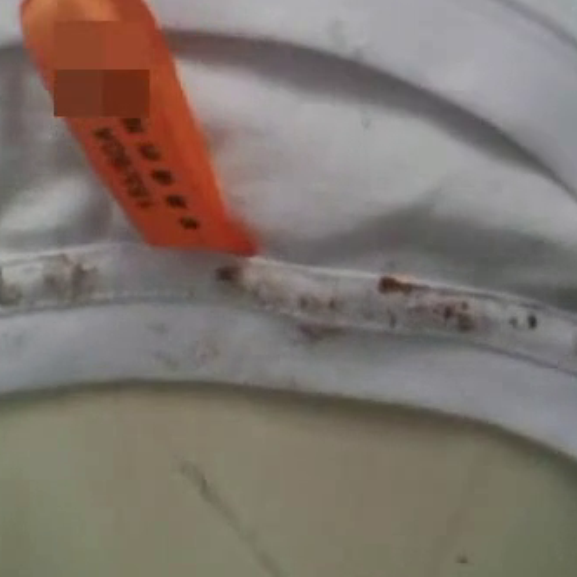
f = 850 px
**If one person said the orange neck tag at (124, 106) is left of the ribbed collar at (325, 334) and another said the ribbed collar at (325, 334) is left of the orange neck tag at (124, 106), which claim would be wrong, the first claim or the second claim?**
the second claim

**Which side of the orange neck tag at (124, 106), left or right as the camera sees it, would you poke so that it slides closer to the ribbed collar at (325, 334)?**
left

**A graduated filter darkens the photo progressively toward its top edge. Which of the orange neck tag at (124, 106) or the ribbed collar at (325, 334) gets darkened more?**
the orange neck tag

